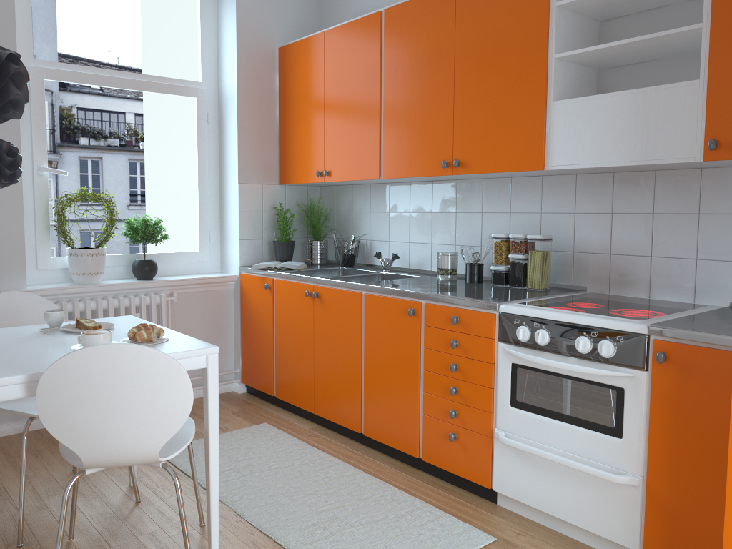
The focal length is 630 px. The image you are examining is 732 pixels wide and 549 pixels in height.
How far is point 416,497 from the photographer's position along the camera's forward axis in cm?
273

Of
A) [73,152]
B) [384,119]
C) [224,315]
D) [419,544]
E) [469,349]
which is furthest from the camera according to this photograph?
[224,315]

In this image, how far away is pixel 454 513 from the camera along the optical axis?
2.60m

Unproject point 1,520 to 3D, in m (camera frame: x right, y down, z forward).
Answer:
(-1.38, 1.01, 2.53)

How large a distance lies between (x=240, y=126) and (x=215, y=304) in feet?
3.91

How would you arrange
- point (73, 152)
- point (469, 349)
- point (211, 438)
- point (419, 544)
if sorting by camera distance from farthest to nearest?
point (73, 152)
point (469, 349)
point (419, 544)
point (211, 438)

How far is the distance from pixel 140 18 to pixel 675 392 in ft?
11.9

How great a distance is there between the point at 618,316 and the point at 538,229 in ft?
3.26

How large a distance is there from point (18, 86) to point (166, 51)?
2.21 m

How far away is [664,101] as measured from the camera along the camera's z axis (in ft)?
7.67

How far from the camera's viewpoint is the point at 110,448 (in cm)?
188

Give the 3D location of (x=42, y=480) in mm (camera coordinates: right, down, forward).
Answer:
(-1398, 976, 2910)

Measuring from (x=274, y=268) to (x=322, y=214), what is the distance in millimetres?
527

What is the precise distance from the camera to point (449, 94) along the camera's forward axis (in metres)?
3.13

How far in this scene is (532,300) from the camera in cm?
265

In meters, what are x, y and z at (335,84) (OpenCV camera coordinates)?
(-0.07, -1.10, 3.83)

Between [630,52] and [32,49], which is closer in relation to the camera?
[630,52]

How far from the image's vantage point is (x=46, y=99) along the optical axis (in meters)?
3.66

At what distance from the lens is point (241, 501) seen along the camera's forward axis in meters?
2.69

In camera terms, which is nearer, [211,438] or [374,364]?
[211,438]

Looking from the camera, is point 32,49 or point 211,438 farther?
point 32,49

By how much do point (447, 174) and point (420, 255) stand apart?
31.1 inches

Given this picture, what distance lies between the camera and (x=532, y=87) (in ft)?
9.04
